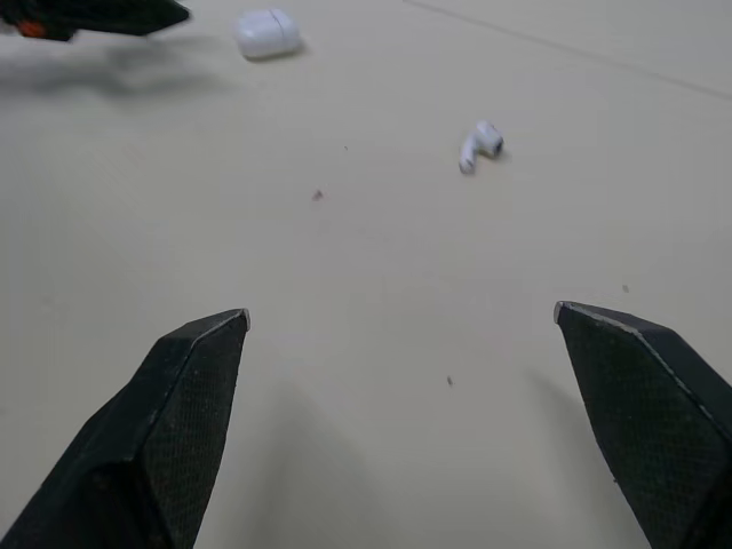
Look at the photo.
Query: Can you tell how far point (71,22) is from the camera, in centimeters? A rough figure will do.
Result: 26 cm
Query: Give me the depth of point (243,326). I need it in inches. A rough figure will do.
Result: 4 in
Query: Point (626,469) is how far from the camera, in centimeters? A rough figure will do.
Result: 8 cm
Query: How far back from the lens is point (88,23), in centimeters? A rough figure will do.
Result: 27 cm
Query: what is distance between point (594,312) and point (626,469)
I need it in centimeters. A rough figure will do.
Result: 3 cm
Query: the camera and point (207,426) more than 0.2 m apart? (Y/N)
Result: N
